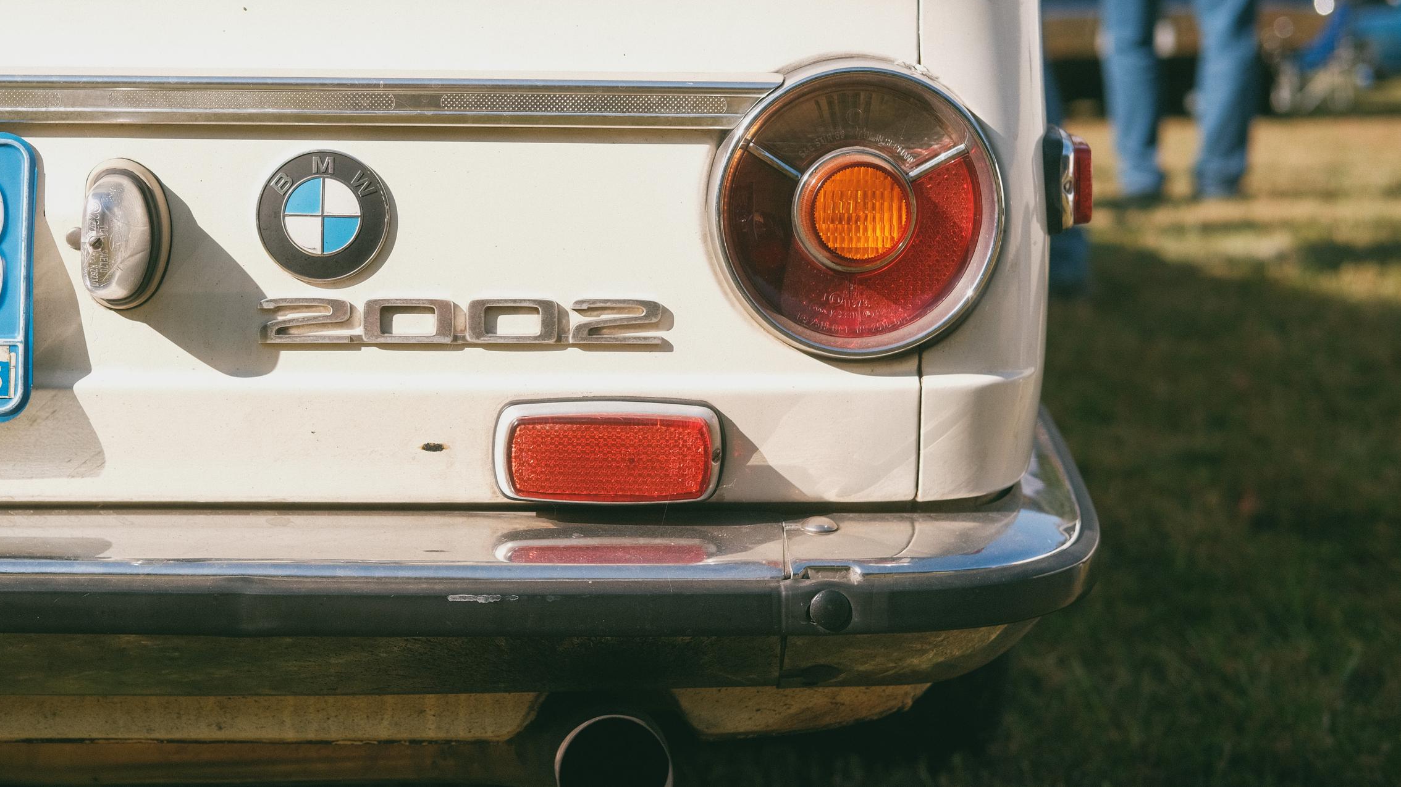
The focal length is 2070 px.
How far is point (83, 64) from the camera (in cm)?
108.7
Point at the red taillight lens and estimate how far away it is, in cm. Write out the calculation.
Pixel: (858, 210)
Endpoints: (845, 355), (873, 71)
Span in the image = √((873 - 845)² + (355 - 71)²) = 285 px
Real span ≈ 15.1 cm
Depth = focal length · real span / span in the image = 2070 · 15.1 / 285 = 109.7 cm
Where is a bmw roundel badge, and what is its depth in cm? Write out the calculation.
Pixel: (323, 216)
Endpoints: (263, 243), (385, 187)
Span in the image = √((385 - 263)² + (243 - 187)²) = 134 px
Real span ≈ 7.0 cm
Depth = focal length · real span / span in the image = 2070 · 7.0 / 134 = 108.1 cm
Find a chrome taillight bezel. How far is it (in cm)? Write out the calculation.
Pixel: (936, 310)
Endpoints: (763, 98), (952, 326)
Span in the image = √((952 - 763)² + (326 - 98)²) = 296 px
Real span ≈ 15.7 cm
Depth = focal length · real span / span in the image = 2070 · 15.7 / 296 = 109.8 cm
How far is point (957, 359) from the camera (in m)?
1.118
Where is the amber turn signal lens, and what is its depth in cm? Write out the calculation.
Pixel: (855, 210)
Endpoints: (847, 271), (861, 149)
Span in the image = √((861 - 847)² + (271 - 149)²) = 123 px
Real span ≈ 6.5 cm
Depth = focal length · real span / span in the image = 2070 · 6.5 / 123 = 109.4 cm
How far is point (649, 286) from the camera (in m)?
1.103
